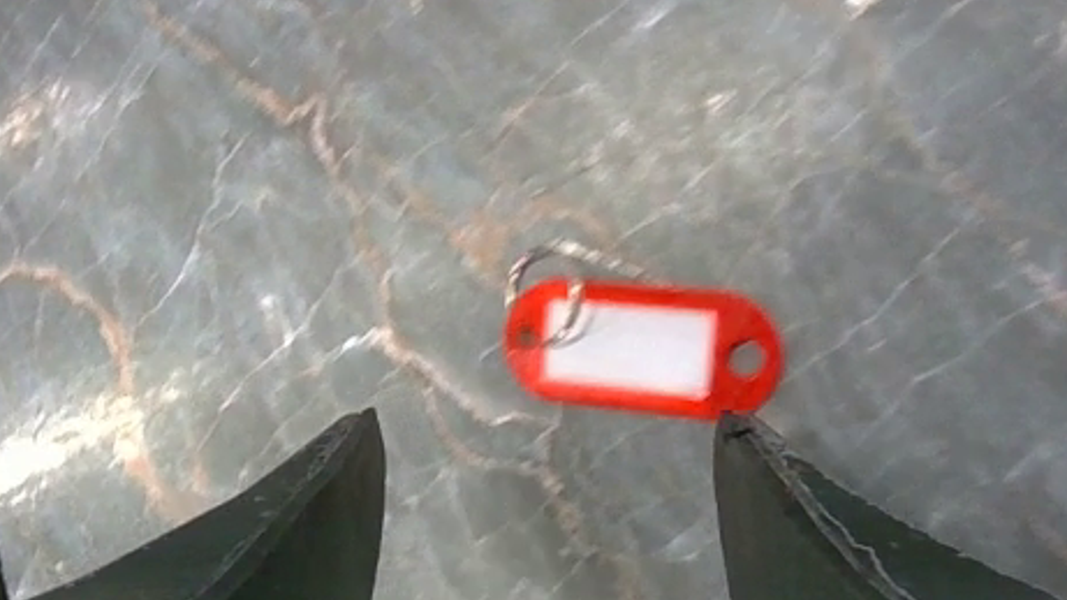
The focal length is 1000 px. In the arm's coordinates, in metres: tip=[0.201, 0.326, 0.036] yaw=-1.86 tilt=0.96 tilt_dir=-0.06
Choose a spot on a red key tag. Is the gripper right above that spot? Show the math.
Red key tag: at (621, 346)
Where the gripper would land: (599, 422)
Gap right in the image ≈ 0.005 m
Gap up in the image ≈ 0.013 m
Image right, in the arm's axes = (cos(yaw), sin(yaw)) = (cos(-1.86), sin(-1.86)) = (-0.285, -0.958)
Image up, in the arm's axes = (-sin(yaw), cos(yaw)) = (0.958, -0.285)
Move = gap right × image right + gap up × image up = 0.005 × (-0.285, -0.958) + 0.013 × (0.958, -0.285) = (0.011, -0.008) m
Goal = tip + move = (0.201, 0.326) + (0.011, -0.008) = (0.212, 0.318) m
Distance to move = √(0.011² + (-0.008)²) = 0.014 m
Lined up (within 0.02 m)? 0.014 < 0.02, so yes
